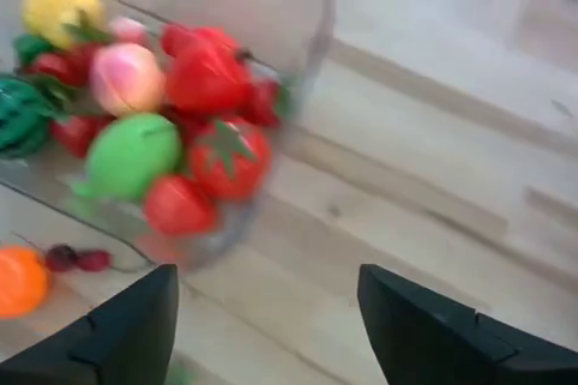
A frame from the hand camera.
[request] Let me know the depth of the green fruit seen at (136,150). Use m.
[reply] 0.260 m.
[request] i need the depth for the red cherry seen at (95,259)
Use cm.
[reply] 28.7 cm.
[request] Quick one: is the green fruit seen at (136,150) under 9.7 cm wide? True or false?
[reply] True.
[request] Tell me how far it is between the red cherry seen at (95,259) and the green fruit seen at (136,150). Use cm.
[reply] 8.8 cm.
